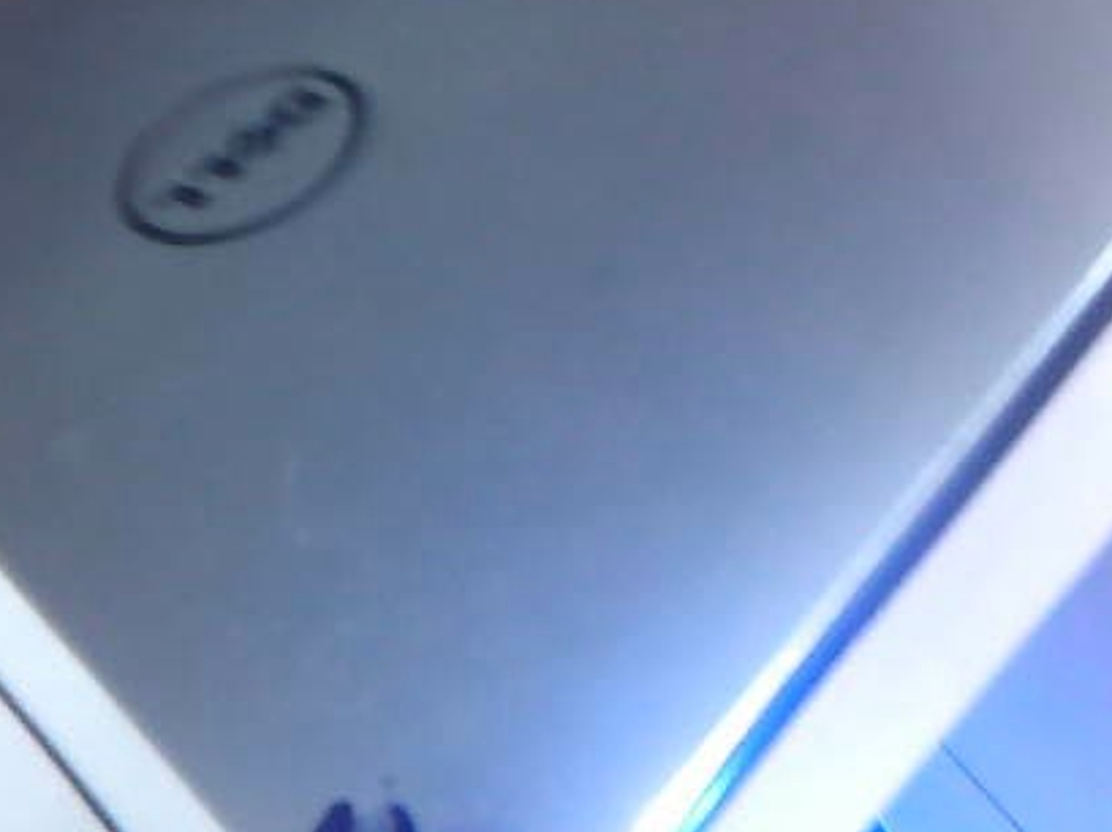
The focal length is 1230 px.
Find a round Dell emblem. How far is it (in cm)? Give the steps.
Location: (256, 142)
Endpoints: (117, 197), (362, 115)
Span in the image = sqrt((362 - 117)^2 + (197 - 115)^2) = 258 px
Actual span: about 4.2 cm
Depth = focal length * actual span / span in the image = 1230 * 4.2 / 258 = 20.0 cm
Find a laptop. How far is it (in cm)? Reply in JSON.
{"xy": [430, 270], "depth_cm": 16.8}
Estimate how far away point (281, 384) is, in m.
0.162
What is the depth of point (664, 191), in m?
0.164
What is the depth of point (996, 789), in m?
1.066
